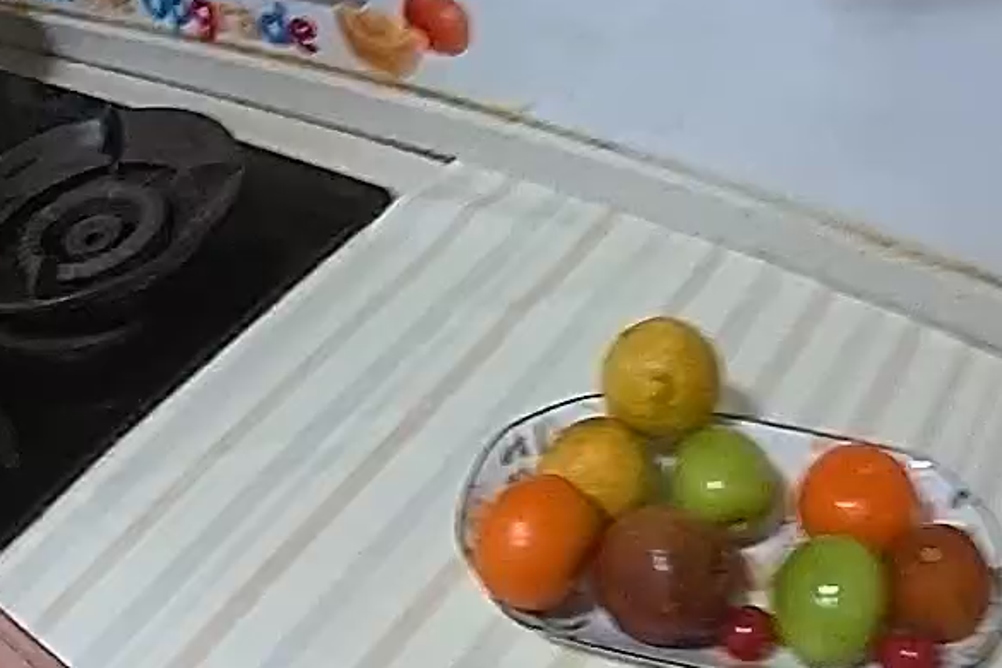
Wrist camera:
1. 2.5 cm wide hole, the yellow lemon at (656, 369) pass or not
No
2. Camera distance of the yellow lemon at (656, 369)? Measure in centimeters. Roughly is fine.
52 cm
